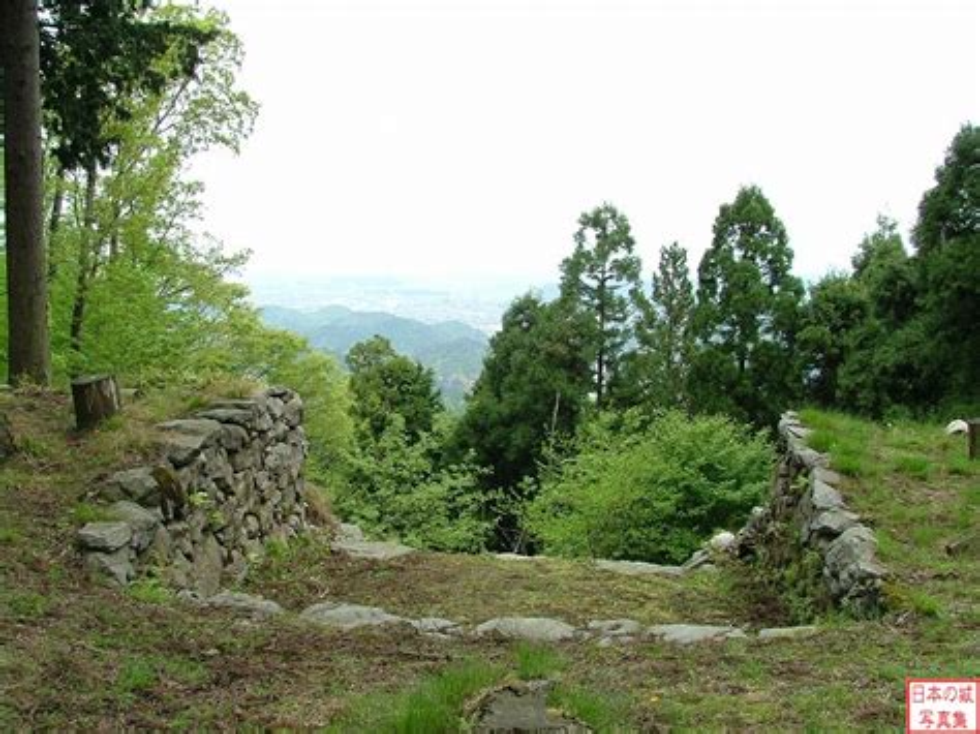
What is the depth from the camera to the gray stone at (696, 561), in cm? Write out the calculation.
Edge pixels: (680, 566), (711, 554)
Actual span parallel to the image plane ≈ 37.1 cm
Span in pixels = √((711 - 680)² + (566 - 554)²) = 33 px
Focal length ≈ 850 px
Depth = focal length × actual span / span in pixels = 850 × 37.1 / 33 = 955.6 cm
